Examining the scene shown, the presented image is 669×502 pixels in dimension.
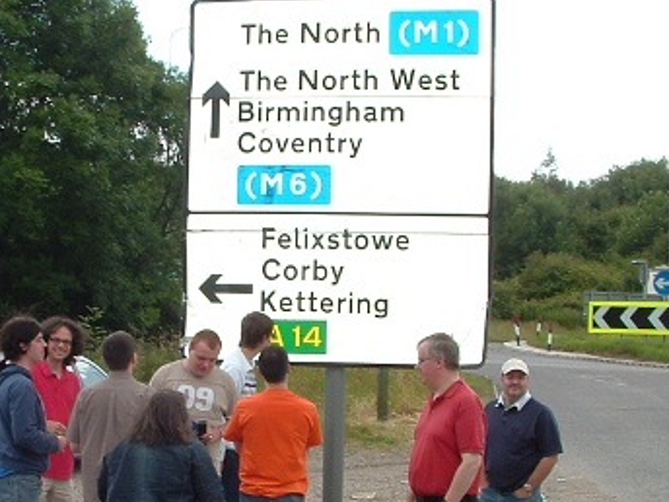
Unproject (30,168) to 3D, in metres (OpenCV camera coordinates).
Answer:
(-7.07, -1.93, 38.09)

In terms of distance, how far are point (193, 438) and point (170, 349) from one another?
29.7 m

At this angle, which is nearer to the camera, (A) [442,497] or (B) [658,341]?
(A) [442,497]

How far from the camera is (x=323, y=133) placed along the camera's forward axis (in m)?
11.4

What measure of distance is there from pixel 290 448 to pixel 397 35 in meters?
3.72

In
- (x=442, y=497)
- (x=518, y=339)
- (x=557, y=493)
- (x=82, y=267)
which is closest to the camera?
(x=442, y=497)

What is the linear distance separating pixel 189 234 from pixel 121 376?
2.31 metres

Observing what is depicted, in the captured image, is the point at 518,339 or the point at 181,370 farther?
the point at 518,339

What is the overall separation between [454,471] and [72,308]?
33745 millimetres

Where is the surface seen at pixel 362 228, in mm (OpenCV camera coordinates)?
(192, -153, 11424)

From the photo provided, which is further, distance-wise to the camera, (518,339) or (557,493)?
(518,339)

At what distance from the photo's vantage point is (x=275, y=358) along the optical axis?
903 centimetres

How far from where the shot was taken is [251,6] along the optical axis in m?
11.5

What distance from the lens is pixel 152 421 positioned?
8.42 m

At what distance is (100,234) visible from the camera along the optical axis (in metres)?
40.8

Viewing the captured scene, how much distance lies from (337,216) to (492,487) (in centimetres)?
218

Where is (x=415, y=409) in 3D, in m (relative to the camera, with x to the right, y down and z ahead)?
(1.45, 2.86, 29.92)

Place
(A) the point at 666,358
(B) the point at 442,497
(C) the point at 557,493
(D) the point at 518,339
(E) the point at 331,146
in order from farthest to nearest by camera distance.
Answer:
1. (D) the point at 518,339
2. (A) the point at 666,358
3. (C) the point at 557,493
4. (E) the point at 331,146
5. (B) the point at 442,497

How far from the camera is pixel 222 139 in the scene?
1147 cm

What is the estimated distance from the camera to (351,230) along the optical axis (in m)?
11.4

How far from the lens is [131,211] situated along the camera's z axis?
41345 millimetres

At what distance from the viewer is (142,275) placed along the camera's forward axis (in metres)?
43.1

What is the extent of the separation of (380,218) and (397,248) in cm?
23
